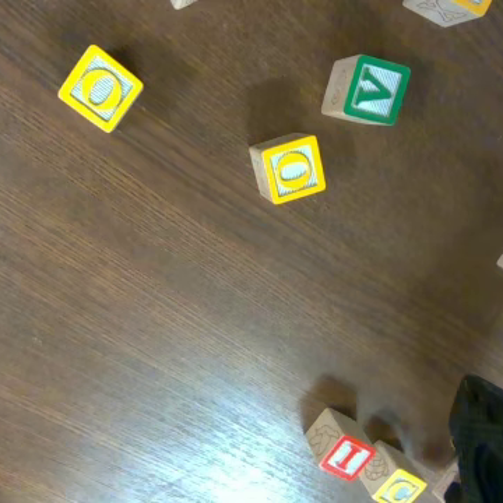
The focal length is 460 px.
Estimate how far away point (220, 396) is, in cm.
31.2
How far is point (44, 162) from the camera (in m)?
0.254
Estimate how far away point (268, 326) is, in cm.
30.0
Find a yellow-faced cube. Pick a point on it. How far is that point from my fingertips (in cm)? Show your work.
Where the fingertips would meet: pixel (196, 412), depth: about 9.5 cm
Yellow-faced cube: pixel (102, 88), depth: about 21.8 cm
Ahead = object depth - fingertip depth = 21.8 - 9.5 = 12.3 cm
Right of the fingertips: about -4.7 cm
Down from the fingertips: about -11.2 cm
Distance = sqrt(ahead^2 + right^2 + down^2) = sqrt(12.3^2 + (-4.7)^2 + (-11.2)^2) = 17.3 cm
